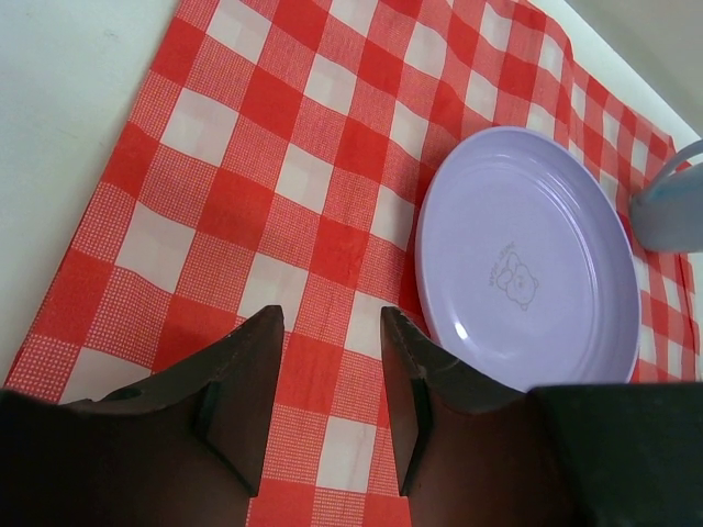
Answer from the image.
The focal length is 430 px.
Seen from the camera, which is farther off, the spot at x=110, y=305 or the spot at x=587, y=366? the spot at x=587, y=366
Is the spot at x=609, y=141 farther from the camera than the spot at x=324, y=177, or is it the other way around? the spot at x=609, y=141
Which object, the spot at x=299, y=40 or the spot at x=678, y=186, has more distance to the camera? the spot at x=678, y=186
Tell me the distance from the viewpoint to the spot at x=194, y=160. 0.199 m
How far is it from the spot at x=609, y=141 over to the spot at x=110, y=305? 0.436 m
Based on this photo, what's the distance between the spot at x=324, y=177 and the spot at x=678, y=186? 0.325 m
